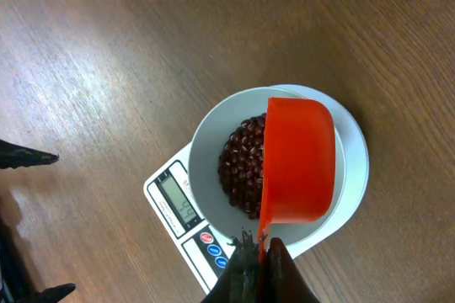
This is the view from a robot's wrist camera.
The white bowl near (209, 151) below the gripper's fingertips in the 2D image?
No.
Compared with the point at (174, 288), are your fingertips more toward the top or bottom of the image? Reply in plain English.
The fingertips are closer to the top edge than the point at (174, 288).
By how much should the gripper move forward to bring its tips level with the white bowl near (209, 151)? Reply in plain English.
Looking down the gripper's axis, the fingertips are behind the white bowl near (209, 151) by 14.3 cm.
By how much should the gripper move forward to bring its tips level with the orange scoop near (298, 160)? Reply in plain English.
Looking down the gripper's axis, the fingertips are behind the orange scoop near (298, 160) by 1.6 cm.
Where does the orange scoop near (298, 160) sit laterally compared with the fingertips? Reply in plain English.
Centering the tool tip on the orange scoop near (298, 160) calls for a sideways translation of 1.2 cm right.
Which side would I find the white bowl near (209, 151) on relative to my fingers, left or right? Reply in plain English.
With respect to the fingers, the white bowl near (209, 151) is located on the left.
